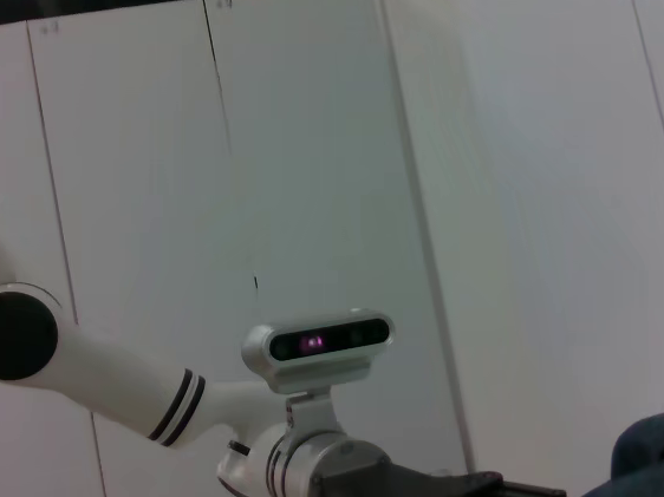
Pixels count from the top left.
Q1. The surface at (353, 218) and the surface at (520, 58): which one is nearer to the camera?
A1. the surface at (520, 58)

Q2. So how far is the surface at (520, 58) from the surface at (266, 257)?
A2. about 0.58m

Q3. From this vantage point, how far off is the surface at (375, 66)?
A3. about 1.33m

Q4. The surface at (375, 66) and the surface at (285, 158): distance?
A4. about 0.24m

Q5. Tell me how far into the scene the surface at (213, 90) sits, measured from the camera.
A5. about 1.30m

